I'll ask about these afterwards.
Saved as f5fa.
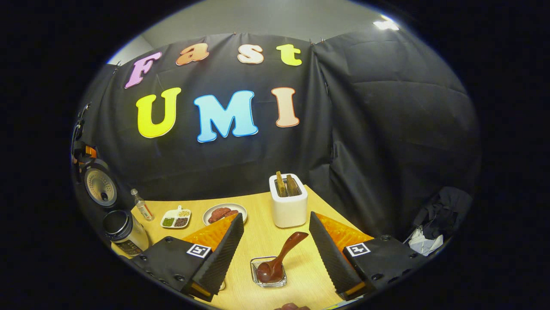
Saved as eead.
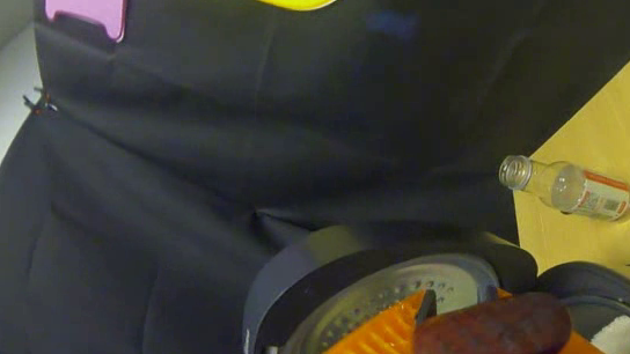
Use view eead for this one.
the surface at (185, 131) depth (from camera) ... 836 mm
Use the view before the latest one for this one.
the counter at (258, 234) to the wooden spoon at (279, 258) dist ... 227 mm
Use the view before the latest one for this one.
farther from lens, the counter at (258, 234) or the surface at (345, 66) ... the surface at (345, 66)
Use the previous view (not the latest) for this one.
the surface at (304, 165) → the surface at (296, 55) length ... 1048 mm
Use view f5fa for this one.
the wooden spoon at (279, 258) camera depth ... 234 mm
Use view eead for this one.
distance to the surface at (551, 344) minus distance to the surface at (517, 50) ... -411 mm
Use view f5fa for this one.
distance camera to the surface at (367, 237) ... 73 mm
